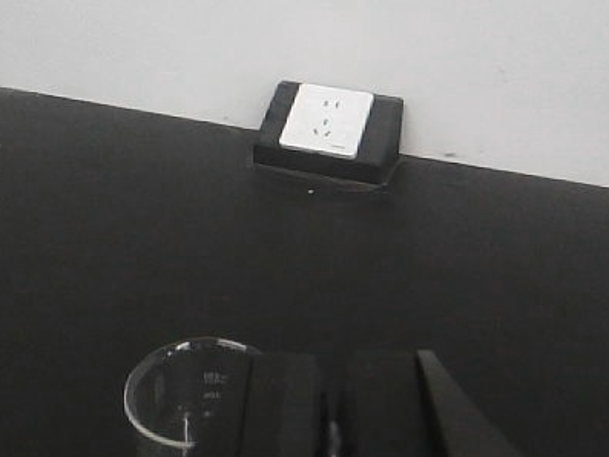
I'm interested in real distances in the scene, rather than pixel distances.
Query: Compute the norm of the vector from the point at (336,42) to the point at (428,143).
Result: 6.1 in
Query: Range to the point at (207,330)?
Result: 22.6 in
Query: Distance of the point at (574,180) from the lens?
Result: 32.3 in
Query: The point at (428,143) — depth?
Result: 33.8 in
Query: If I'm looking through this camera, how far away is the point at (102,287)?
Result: 24.4 in
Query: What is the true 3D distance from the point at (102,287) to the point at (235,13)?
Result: 15.4 in
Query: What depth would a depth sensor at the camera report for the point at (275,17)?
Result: 33.4 in
